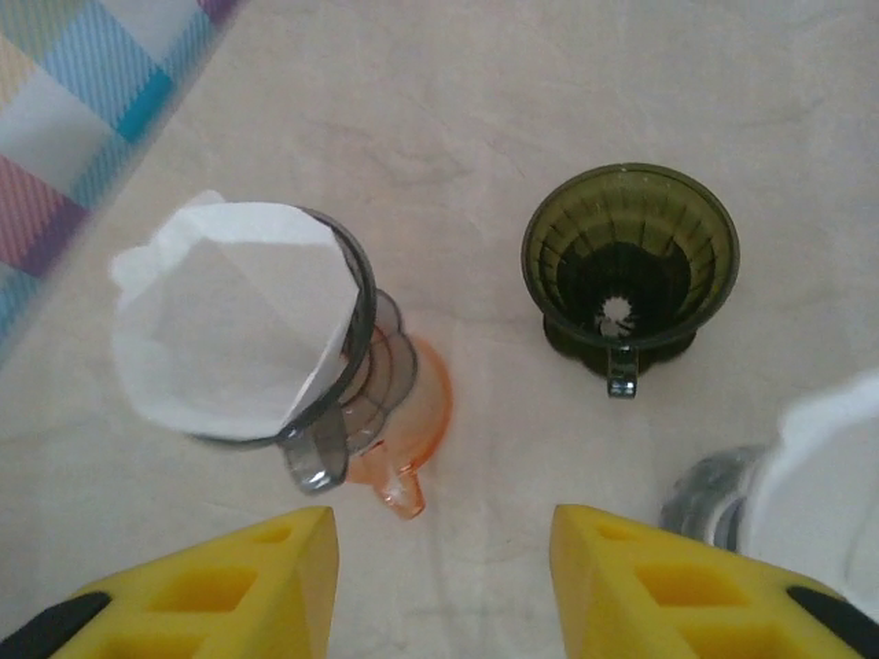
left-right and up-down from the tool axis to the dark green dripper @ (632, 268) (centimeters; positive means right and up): (12, -4)
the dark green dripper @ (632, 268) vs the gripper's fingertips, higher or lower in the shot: higher
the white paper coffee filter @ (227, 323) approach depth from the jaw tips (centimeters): 14
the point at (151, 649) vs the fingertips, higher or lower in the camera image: lower
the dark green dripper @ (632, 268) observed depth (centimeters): 33
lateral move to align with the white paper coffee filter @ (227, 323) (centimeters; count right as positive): -9
